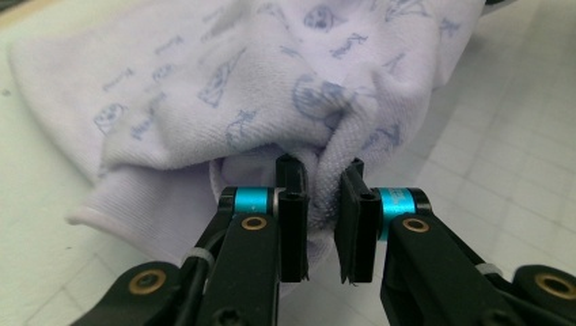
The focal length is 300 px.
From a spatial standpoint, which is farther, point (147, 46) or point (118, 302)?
point (147, 46)

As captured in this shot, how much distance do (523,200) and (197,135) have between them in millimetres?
178

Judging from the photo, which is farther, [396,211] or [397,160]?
[397,160]

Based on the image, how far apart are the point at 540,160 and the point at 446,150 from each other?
0.055 meters

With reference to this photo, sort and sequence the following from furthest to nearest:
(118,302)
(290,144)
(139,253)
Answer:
(139,253)
(290,144)
(118,302)

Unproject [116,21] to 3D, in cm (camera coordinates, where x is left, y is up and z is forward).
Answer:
(16.4, 13.6, 27.9)

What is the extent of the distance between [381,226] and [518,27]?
0.275 m

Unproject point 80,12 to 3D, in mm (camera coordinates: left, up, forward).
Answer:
(206, 149, 290)

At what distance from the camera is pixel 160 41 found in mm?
258

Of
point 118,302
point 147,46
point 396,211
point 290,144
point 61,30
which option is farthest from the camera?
point 61,30

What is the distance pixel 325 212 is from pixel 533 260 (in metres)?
0.123

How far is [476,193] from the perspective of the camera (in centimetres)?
16.8

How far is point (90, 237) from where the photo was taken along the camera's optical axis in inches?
6.41

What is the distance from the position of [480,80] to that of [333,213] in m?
0.188

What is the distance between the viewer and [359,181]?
0.293 feet

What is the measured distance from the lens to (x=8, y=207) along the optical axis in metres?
0.176

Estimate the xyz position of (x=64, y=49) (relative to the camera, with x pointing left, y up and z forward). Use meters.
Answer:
(0.197, 0.100, 0.258)

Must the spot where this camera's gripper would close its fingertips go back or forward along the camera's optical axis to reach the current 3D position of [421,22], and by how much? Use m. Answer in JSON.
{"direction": "forward", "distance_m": 0.021}

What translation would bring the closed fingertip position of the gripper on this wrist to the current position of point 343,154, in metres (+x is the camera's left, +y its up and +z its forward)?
(-0.009, 0.010, -0.013)

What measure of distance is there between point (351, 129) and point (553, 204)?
0.476ft

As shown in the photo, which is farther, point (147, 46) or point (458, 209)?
point (147, 46)

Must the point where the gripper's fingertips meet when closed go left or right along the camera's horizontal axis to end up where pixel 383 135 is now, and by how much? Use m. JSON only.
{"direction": "right", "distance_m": 0.030}

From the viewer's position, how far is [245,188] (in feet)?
0.288

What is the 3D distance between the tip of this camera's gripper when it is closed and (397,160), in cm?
9.0

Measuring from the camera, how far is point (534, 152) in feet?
0.595

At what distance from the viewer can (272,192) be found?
86 millimetres

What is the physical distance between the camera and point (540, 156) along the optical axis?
18.0cm
